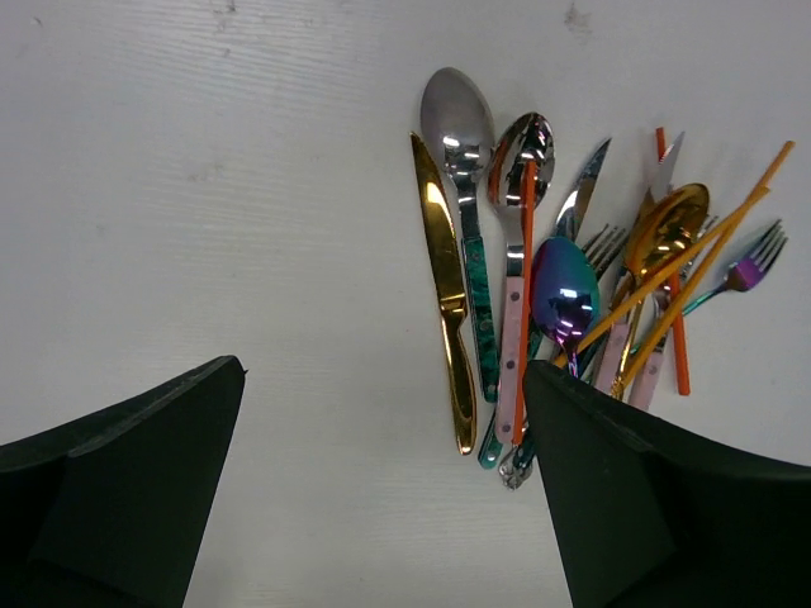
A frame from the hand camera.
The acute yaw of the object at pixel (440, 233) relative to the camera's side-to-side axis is 81 degrees.
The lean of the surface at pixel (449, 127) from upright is 86 degrees.
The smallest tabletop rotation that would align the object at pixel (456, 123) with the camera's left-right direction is 86 degrees.
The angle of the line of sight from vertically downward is 18 degrees.
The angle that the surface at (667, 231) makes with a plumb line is 57 degrees.
